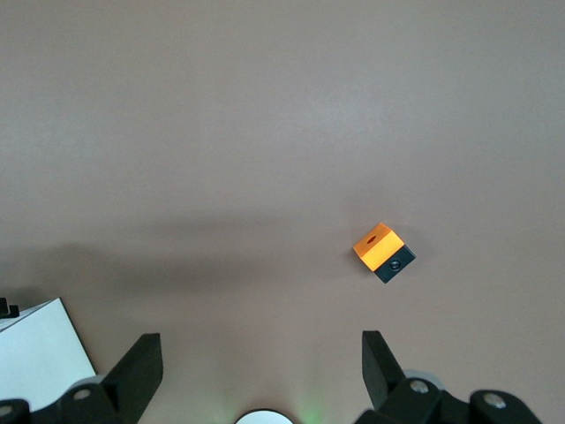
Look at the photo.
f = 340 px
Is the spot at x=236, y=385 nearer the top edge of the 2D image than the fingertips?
no
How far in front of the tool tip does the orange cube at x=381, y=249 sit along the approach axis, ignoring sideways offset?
40.5 cm
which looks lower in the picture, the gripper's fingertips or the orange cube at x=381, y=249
the gripper's fingertips
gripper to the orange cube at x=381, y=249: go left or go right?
right
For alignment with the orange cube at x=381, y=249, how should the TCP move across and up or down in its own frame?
17.8 cm to the right, 4.8 cm down
